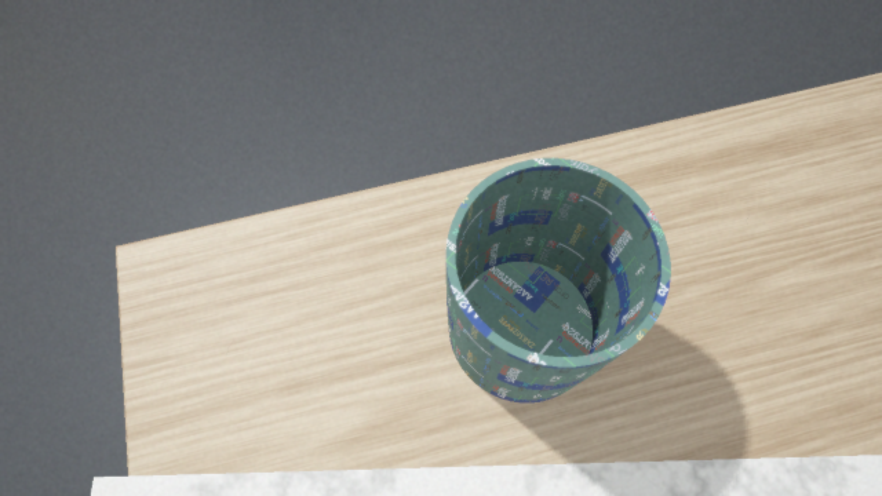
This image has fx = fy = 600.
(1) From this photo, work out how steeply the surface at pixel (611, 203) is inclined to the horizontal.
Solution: 90 deg.
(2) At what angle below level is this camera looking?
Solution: 68 deg.
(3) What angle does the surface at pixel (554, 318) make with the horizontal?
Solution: 0 deg.
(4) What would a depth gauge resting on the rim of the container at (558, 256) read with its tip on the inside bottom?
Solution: 0.12 m.
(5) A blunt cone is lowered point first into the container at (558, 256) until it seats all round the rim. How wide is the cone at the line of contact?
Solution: 0.09 m.
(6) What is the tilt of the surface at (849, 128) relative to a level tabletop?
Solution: 0 deg.
